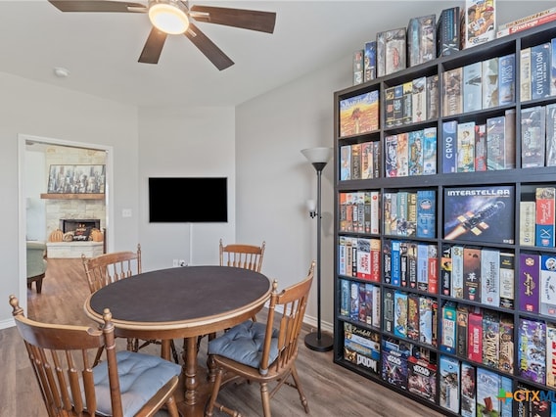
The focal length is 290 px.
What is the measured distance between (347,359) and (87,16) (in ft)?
10.7

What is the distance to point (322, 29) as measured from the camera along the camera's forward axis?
92.7 inches

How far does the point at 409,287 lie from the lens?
6.41 feet

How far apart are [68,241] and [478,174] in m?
8.19

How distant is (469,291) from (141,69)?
3457mm

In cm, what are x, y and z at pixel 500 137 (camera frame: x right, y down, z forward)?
(122, -39, 165)

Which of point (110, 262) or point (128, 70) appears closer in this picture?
point (110, 262)

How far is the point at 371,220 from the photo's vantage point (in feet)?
7.11

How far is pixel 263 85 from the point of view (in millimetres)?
3445

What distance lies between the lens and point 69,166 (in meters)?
7.06

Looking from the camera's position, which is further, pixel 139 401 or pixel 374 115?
pixel 374 115

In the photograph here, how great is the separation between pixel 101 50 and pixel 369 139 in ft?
8.25

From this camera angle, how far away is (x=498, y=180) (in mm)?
1617

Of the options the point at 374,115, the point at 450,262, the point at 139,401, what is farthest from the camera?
the point at 374,115

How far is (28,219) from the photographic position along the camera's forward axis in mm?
6872

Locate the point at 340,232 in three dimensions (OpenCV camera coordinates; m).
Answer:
(0.49, 0.19, 2.35)

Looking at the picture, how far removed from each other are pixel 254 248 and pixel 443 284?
1.55 metres

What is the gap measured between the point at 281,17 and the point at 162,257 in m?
3.44

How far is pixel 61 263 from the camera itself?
6193 millimetres

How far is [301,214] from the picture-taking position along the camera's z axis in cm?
324

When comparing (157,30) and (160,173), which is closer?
(157,30)

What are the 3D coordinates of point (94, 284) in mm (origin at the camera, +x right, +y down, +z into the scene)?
(-1322, 546, 2030)

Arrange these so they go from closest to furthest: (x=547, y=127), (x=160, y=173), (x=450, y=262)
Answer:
1. (x=547, y=127)
2. (x=450, y=262)
3. (x=160, y=173)
